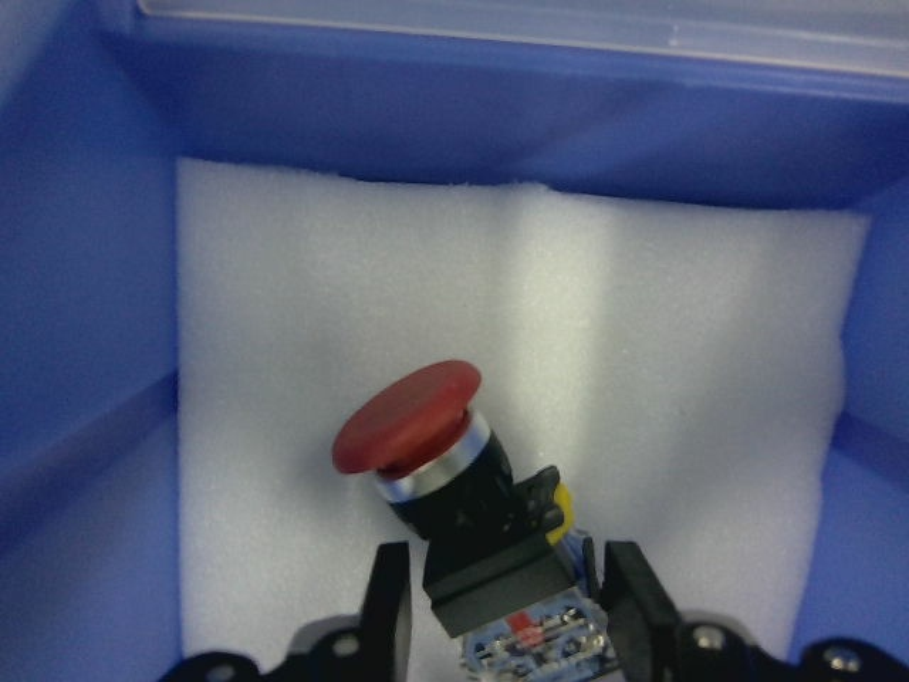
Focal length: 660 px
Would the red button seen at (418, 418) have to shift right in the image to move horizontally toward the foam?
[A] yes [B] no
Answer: [A]
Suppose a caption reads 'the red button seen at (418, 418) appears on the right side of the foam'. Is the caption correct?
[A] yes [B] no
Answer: [B]
